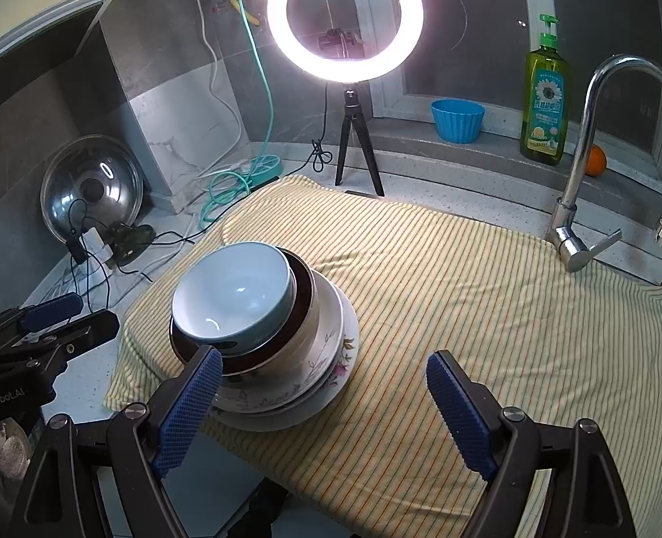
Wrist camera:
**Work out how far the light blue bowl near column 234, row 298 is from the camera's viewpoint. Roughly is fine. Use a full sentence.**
From the viewpoint of this photo, the light blue bowl near column 234, row 298 is 22 centimetres away.

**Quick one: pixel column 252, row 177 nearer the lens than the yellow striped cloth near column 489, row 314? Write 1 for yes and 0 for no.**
0

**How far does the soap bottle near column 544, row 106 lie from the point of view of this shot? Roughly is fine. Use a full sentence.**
The soap bottle near column 544, row 106 lies at roughly 33 centimetres from the camera.

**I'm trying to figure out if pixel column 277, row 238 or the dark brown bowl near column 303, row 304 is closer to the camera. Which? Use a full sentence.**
Between pixel column 277, row 238 and the dark brown bowl near column 303, row 304, the one more in the foreground is the dark brown bowl near column 303, row 304.

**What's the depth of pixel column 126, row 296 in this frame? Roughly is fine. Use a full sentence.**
The estimated depth of pixel column 126, row 296 from the camera is 48 centimetres.

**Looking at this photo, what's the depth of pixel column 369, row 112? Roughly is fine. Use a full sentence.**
The z-distance from the camera to pixel column 369, row 112 is 62 centimetres.

